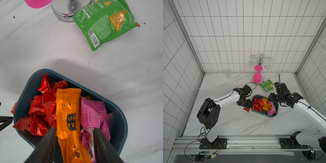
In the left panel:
Prompt: Gripper needs to go left or right to reach the storage box near (21, 98)?
Response: Left

